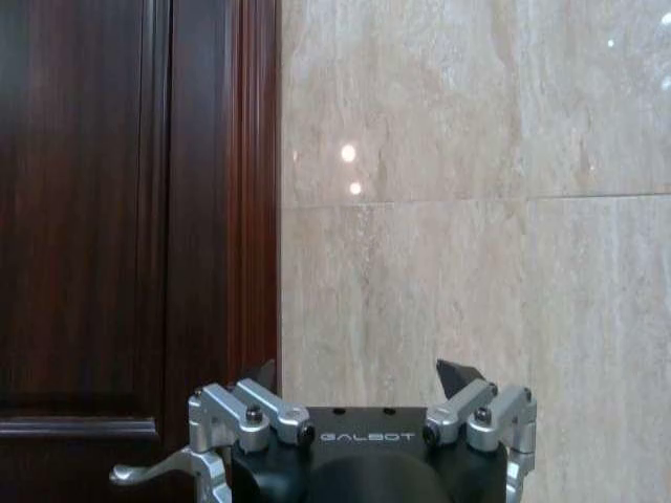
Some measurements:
Camera distance of pixel (x=558, y=281) (cm)? Round it. Reply in plain English.
Maybe 33 cm.
depth from camera for pixel (x=82, y=388)
Answer in cm. Round it. Reply in plain English.
Maybe 47 cm.
Please estimate how far pixel (x=82, y=388) lies from pixel (x=558, y=281). Answer in cm. Round it. Reply in plain English.
It comes to 60 cm.
I want to know how far pixel (x=472, y=440) is from the camera. Answer in cm. Round it. Reply in plain English.
About 13 cm from the camera.
is pixel (x=650, y=395) further away than 20 cm from cam
True or false?
true
Pixel (x=457, y=432) or pixel (x=161, y=238): which one is nearer the camera? Reply in plain English.
Should be pixel (x=457, y=432).
i need the depth for pixel (x=349, y=300)
Answer in cm. Round it. Reply in plain English.
Close to 34 cm.
